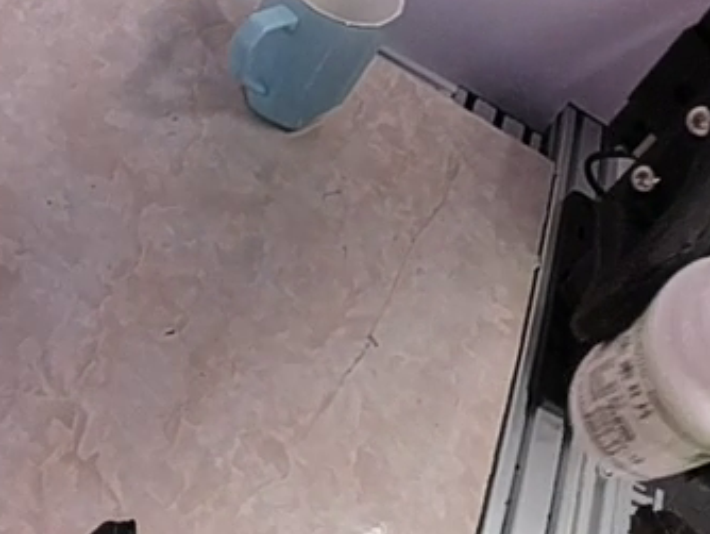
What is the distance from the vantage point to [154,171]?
17.42 inches

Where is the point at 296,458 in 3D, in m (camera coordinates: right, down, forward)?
(-0.031, 0.101, 0.387)

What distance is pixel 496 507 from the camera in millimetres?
417

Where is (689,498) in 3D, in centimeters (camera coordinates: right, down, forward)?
(22.9, 16.6, 47.2)

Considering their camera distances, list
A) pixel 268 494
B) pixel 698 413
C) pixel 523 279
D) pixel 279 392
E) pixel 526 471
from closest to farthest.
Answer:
pixel 698 413 → pixel 268 494 → pixel 279 392 → pixel 526 471 → pixel 523 279

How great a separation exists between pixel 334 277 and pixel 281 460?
0.406ft

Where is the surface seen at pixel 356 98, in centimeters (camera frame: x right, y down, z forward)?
(0.1, -12.4, 54.9)

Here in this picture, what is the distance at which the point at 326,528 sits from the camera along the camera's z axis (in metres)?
0.373

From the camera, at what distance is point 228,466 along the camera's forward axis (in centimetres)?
37.0

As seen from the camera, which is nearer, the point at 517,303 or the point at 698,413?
the point at 698,413

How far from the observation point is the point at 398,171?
1.732 feet

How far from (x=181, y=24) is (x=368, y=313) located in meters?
0.252

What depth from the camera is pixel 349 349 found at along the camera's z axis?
436mm

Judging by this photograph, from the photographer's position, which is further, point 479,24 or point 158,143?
point 479,24

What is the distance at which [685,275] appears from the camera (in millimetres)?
99

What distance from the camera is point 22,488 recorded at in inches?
12.62

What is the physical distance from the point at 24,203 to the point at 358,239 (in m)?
0.208

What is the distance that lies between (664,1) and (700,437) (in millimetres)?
559

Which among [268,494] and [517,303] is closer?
[268,494]

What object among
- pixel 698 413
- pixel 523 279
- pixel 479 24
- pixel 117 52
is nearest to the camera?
pixel 698 413

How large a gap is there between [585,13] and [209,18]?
31.2 cm

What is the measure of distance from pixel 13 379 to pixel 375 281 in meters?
0.224

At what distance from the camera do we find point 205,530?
347 millimetres
